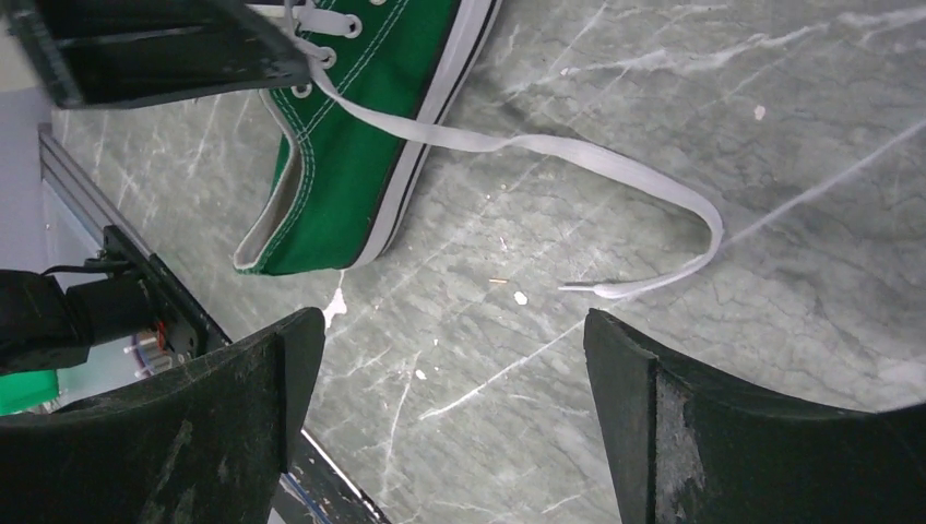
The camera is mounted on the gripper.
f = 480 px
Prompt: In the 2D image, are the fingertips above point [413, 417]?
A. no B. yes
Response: B

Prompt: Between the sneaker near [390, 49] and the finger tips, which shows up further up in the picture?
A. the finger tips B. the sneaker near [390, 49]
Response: B

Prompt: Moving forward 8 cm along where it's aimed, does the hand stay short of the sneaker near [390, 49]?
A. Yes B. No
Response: A

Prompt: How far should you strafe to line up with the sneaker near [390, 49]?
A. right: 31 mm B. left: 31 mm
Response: B

